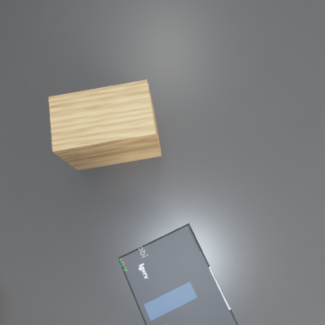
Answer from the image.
Range to the box @ (175, 282)?
A: 0.068 m B: 0.319 m C: 0.147 m D: 0.692 m
-> C: 0.147 m
The spot at (149, 7) is it farther from camera than the block @ (104, 125)?
A: Yes B: No
-> A: Yes
I'm trying to figure out if the spot at (30, 211) or the spot at (143, 1) is closer to the camera. Which?
A: the spot at (30, 211) B: the spot at (143, 1)
-> A: the spot at (30, 211)
distance camera the spot at (115, 100)
A: 0.420 m B: 0.115 m C: 0.220 m
-> C: 0.220 m
